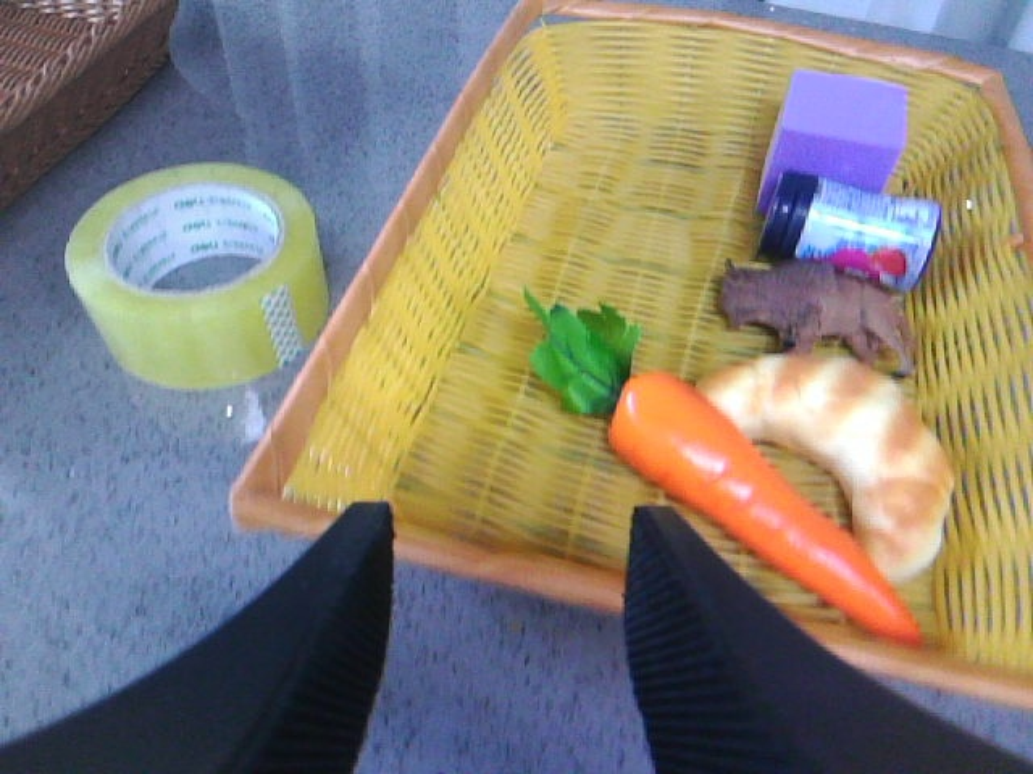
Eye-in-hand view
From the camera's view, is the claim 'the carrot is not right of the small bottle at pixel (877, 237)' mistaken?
No
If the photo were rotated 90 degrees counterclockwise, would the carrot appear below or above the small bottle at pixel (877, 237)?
Below
